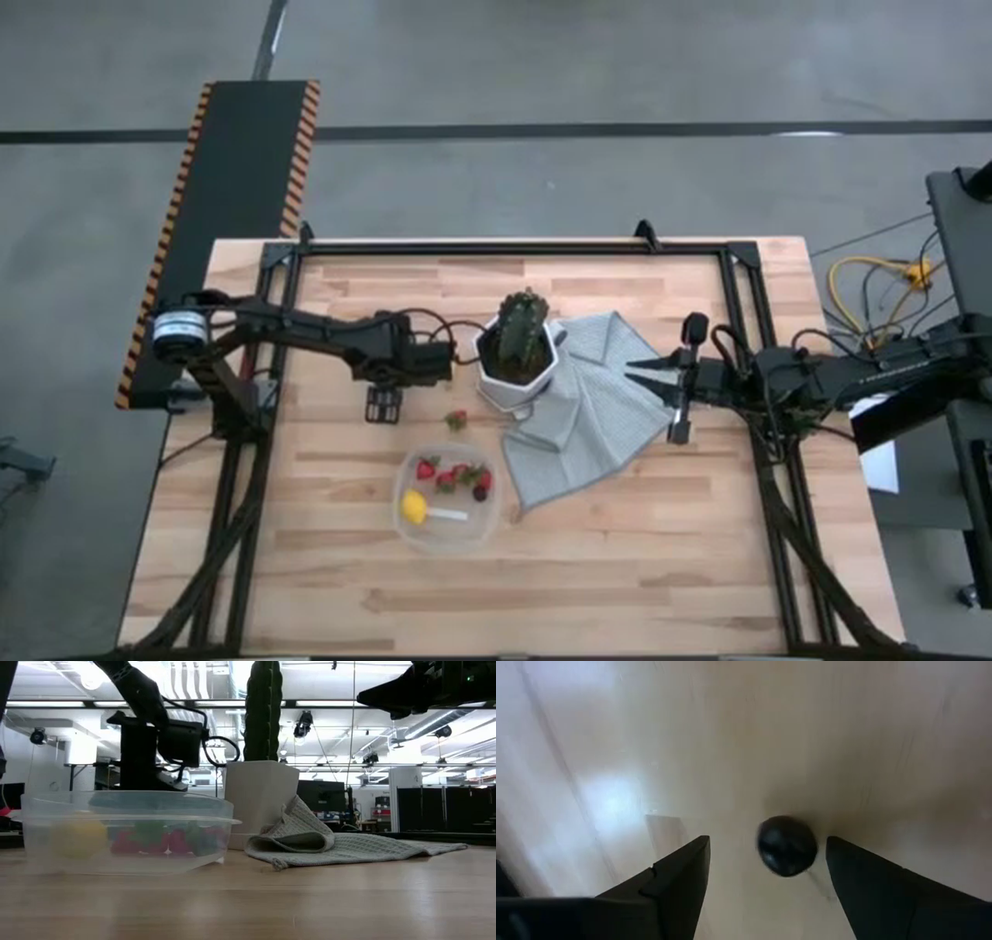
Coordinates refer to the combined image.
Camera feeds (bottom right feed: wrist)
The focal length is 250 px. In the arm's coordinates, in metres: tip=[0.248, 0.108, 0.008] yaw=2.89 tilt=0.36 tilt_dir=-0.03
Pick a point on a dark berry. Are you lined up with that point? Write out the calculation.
Dark berry: pixel (787, 846)
Spot straight below the gripper: (769, 846)
Offset right in the picture ~ 0.007 m
Offset up in the picture ~ 0.002 m
Picture right, in the arm's axes = (cos(yaw), sin(yaw)) = (cos(2.89), sin(2.89)) = (-0.969, 0.249)
Picture up, in the arm's axes = (-sin(yaw), cos(yaw)) = (-0.249, -0.969)
Move = offset right * picture right + offset up * picture up = 0.007 * (-0.969, 0.249) + 0.002 * (-0.249, -0.969) = (-0.007, 0.000) m
Target = tip + move = (0.248, 0.108) + (-0.007, 0.000) = (0.241, 0.108) m
Distance to move = sqrt((-0.007)**2 + 0.000**2) = 0.007 m
Lined up (within 0.02 m)? 0.007 < 0.02, so yes
